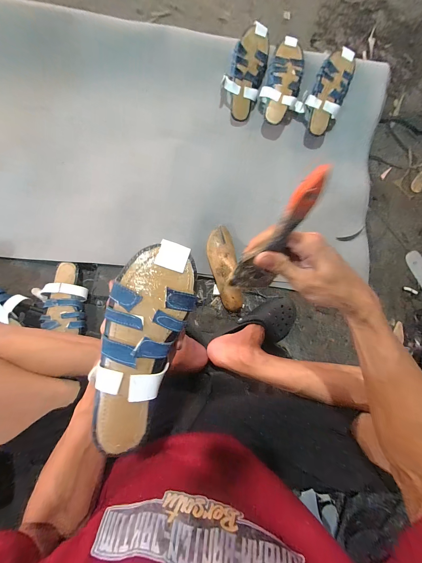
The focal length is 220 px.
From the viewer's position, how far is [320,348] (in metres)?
0.66

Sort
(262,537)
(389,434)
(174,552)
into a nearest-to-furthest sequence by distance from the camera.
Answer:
(174,552) < (262,537) < (389,434)

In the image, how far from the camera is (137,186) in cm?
66.2

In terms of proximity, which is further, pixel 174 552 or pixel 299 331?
pixel 299 331

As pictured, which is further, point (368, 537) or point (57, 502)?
point (368, 537)

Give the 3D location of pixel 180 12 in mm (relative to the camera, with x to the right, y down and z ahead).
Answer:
(-102, -878, 674)

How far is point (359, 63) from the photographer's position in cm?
60.5

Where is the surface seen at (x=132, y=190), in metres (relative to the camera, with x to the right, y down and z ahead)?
(-0.243, -0.282, 0.660)

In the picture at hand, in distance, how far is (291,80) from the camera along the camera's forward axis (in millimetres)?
606

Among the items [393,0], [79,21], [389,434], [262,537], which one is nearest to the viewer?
[262,537]

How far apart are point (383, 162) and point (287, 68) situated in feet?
1.37

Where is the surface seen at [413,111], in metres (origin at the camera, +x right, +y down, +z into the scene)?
(0.687, -0.582, 0.744)

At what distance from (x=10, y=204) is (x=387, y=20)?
4.535ft

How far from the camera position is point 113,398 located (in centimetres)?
24.8

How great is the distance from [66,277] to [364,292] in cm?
64.9

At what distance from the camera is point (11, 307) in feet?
1.74

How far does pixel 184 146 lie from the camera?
0.68 m

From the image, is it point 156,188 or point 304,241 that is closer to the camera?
point 304,241

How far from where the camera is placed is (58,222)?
2.056 feet

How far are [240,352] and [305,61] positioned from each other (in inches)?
32.58

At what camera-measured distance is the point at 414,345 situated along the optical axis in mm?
687

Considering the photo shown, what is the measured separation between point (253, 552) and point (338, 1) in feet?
4.45

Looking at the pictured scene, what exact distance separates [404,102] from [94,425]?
3.918 ft
